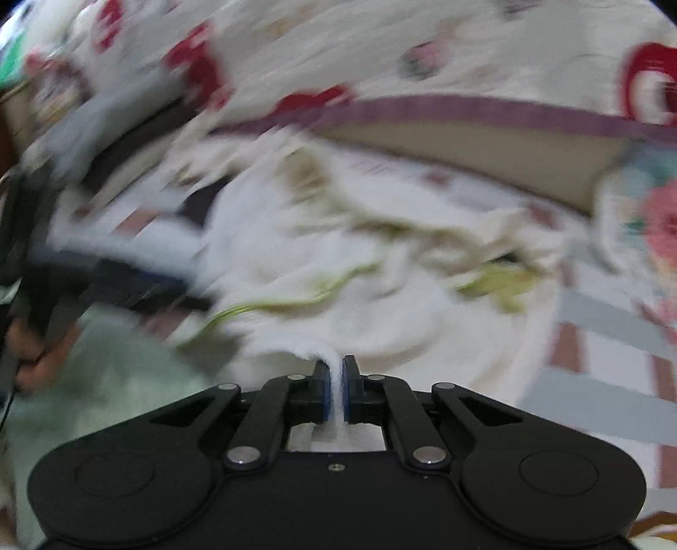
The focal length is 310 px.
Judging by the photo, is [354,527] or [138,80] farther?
[138,80]

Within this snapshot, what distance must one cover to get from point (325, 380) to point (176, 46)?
0.842 m

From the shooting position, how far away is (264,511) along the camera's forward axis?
4.0 centimetres

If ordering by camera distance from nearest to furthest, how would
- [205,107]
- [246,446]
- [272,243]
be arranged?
[246,446], [272,243], [205,107]

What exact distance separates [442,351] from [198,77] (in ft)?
2.516

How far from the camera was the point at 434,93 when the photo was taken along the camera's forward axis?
1.446 feet

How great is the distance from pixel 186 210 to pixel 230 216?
0.094 metres

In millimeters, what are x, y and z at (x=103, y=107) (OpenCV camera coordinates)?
(-423, -328, 398)

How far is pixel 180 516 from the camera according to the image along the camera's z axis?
3.5 centimetres

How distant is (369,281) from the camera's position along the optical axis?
1.019ft

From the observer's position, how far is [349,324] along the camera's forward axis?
0.279 m

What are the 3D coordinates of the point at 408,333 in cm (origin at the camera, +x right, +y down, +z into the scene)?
(6.9, 4.4, 27.0)

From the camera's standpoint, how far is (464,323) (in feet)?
0.932

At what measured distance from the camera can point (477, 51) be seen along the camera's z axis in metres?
0.359

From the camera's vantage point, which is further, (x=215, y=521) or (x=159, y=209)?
(x=159, y=209)

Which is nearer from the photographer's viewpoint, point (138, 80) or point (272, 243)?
point (272, 243)

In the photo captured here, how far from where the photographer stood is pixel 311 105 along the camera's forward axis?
1.815 feet

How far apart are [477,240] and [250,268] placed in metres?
0.244

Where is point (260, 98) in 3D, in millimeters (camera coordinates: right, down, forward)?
(-150, -399, 579)

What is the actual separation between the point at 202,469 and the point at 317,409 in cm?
4.6

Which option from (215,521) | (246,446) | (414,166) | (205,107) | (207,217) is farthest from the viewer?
(205,107)

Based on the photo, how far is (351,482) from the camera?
0.048 meters

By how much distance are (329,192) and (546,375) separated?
32.6 centimetres
